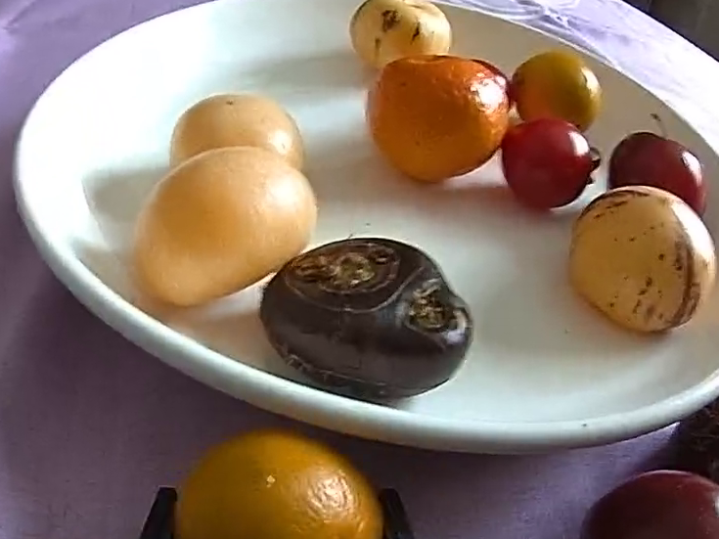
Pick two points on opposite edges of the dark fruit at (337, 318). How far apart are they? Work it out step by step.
Real size ≈ 4.7 cm
Opposite edges: (260, 318), (471, 318)
Size in pixels = 471 - 260 = 211 px
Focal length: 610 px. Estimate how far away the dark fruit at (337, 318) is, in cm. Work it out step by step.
Depth = focal length × real size / size in pixels = 610 × 4.7 / 211 = 13.6 cm
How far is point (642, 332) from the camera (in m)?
0.154
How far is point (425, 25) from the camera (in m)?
0.227
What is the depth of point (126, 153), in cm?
20.1
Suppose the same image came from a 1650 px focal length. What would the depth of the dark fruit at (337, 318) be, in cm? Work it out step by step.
Depth = focal length × real size / size in pixels = 1650 × 4.7 / 211 = 36.8 cm
